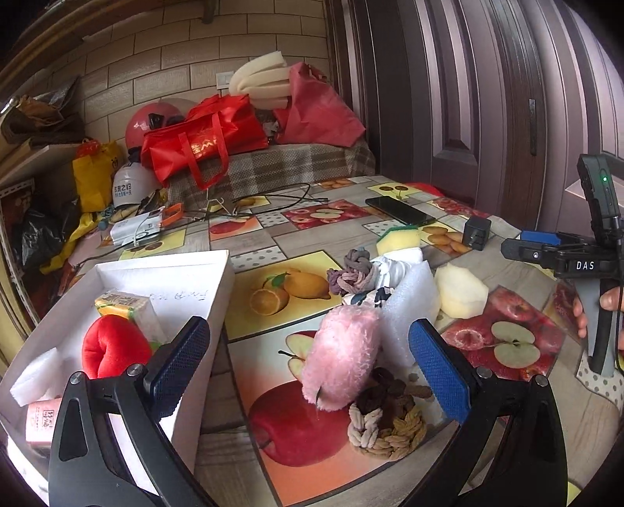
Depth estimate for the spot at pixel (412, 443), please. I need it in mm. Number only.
102
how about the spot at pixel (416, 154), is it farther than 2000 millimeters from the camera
No
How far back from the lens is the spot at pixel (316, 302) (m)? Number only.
0.255
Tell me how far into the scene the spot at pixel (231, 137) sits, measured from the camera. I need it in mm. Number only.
643
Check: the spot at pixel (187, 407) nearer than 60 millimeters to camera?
No
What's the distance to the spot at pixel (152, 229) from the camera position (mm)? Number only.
477
